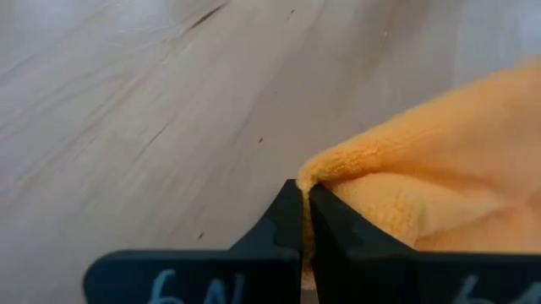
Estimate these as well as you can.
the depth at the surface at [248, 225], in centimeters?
About 10 centimeters

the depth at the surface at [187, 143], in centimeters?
About 10 centimeters

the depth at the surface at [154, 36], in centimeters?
About 12 centimeters

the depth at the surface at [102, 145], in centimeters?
About 10 centimeters

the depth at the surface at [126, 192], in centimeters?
About 9 centimeters

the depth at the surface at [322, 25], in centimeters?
About 15 centimeters

